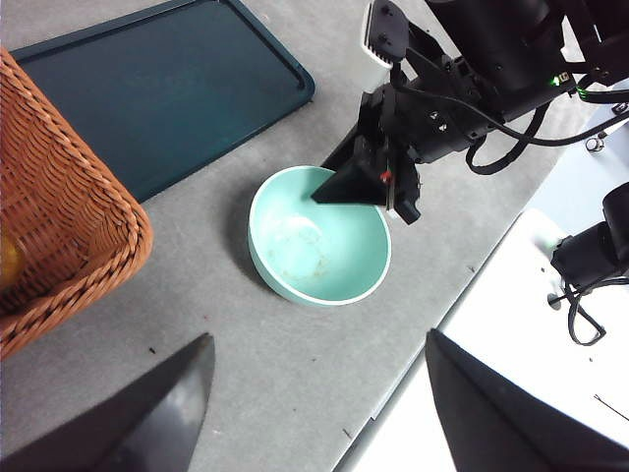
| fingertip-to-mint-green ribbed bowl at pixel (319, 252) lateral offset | left 3 mm |
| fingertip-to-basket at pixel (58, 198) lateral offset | left 183 mm |
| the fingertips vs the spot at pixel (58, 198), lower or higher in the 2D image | lower |
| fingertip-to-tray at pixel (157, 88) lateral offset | left 151 mm |
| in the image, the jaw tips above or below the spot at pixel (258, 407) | above |
